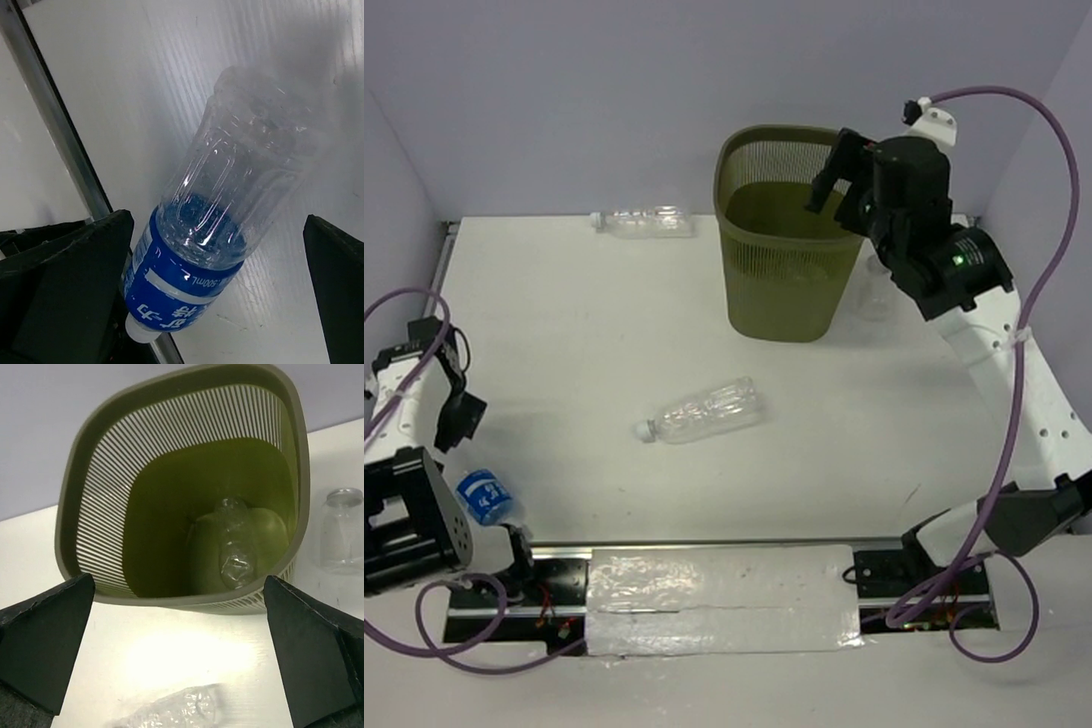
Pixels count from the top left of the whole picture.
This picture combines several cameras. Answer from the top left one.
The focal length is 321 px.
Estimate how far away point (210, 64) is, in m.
0.187
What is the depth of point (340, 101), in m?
0.178
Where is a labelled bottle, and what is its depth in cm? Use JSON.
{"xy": [229, 189], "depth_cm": 21.1}
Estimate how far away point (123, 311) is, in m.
0.289
